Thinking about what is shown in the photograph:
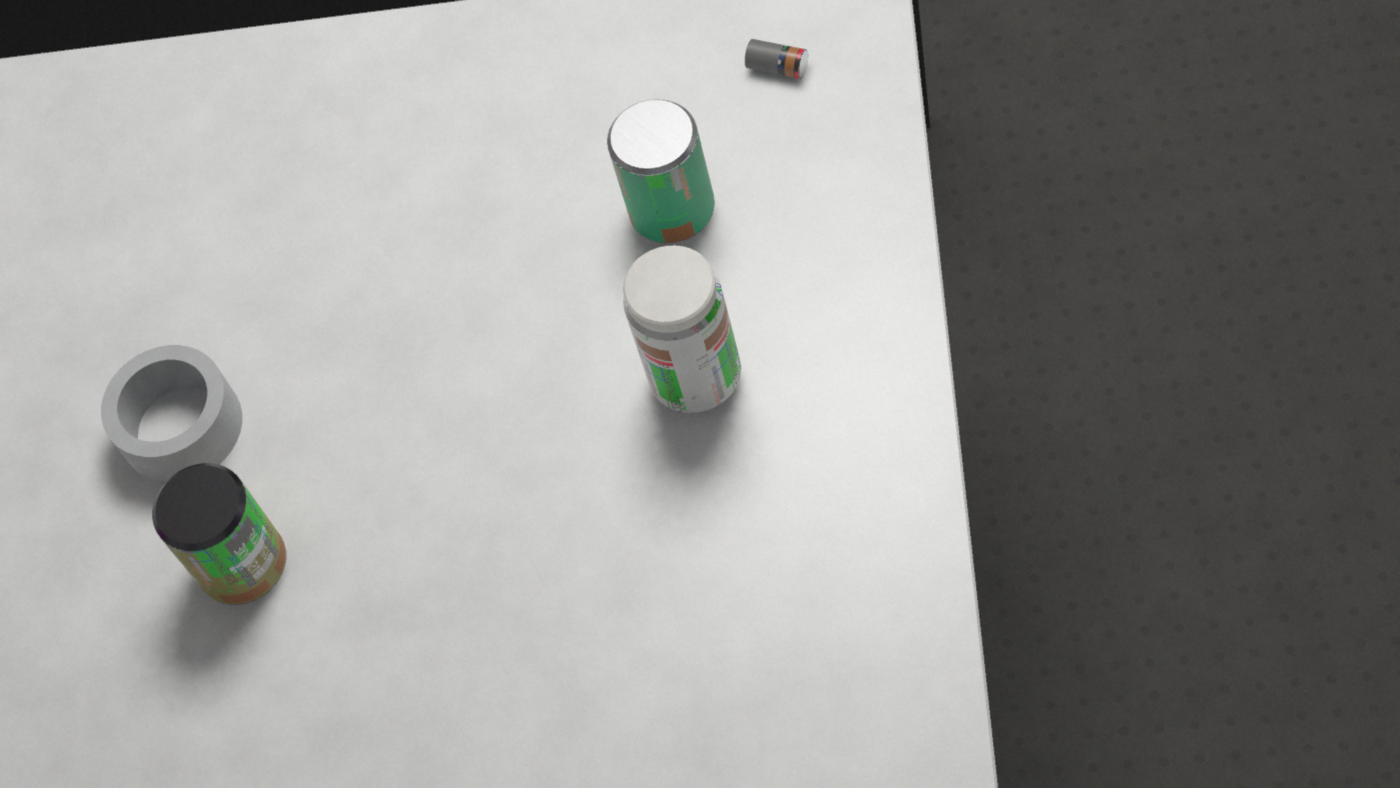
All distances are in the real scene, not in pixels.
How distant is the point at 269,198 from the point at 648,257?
42.8 centimetres

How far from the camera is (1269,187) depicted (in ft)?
8.617

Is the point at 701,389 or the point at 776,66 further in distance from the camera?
the point at 776,66

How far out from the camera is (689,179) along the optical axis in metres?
1.840

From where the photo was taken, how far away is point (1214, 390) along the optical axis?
2.512m

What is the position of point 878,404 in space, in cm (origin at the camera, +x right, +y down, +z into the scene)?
(14.2, 0.8, 180.7)

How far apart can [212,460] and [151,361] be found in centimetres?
9.7

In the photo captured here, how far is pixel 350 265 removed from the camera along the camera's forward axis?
194.4 cm

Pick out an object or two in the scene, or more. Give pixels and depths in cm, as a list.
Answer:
- battery (776,58): 195.5 cm

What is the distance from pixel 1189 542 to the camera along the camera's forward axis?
2.430 m

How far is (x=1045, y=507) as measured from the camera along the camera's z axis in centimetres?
247.4

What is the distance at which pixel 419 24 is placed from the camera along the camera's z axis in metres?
2.060

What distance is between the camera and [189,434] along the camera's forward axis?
182.9cm

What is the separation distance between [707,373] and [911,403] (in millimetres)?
166

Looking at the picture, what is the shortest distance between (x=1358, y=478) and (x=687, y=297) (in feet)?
3.384

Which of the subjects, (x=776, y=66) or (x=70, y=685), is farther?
(x=776, y=66)

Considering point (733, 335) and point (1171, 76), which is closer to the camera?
point (733, 335)

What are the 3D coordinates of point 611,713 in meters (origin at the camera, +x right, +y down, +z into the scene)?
(-0.067, 0.240, 1.713)
